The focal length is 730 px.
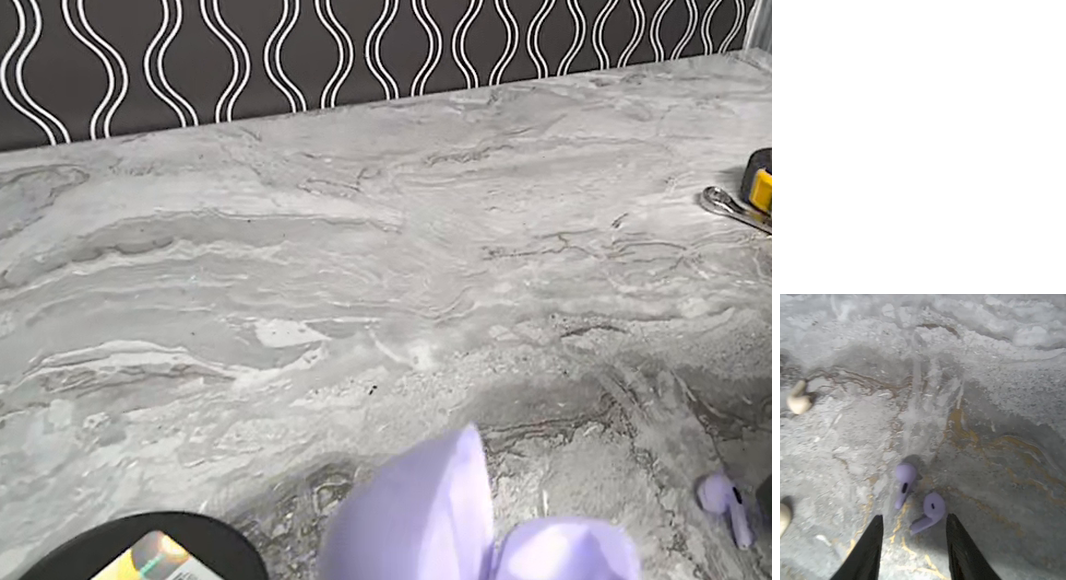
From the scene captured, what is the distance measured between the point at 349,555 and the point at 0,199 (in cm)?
45.6

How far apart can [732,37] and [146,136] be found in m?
0.664

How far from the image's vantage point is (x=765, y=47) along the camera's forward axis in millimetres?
822

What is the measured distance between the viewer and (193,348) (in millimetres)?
390

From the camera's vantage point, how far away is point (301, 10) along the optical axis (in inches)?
23.85

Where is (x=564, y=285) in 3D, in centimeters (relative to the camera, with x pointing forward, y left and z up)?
(43.4, -11.0, 0.3)

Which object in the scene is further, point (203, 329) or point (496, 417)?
point (203, 329)

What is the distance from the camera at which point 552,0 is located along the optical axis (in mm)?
696

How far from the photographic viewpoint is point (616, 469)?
0.326 meters

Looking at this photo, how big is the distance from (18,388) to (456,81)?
0.453m

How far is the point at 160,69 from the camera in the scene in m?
0.584

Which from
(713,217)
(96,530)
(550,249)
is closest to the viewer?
(96,530)

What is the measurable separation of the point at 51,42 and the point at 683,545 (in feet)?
1.598

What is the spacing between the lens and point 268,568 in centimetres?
29.7

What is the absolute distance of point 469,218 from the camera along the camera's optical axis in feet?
1.604

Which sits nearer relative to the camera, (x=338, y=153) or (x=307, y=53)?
(x=338, y=153)

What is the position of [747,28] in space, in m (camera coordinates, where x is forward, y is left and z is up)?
(0.828, -0.444, 0.305)

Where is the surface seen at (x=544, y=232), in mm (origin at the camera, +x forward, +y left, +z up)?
(479, -107, 36)

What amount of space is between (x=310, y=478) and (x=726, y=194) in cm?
37.5

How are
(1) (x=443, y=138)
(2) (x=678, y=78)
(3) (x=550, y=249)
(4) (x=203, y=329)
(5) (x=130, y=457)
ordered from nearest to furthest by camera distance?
(5) (x=130, y=457) → (4) (x=203, y=329) → (3) (x=550, y=249) → (1) (x=443, y=138) → (2) (x=678, y=78)

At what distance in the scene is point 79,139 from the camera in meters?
0.586

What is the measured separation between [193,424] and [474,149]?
304 mm

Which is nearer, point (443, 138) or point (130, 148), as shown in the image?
point (130, 148)
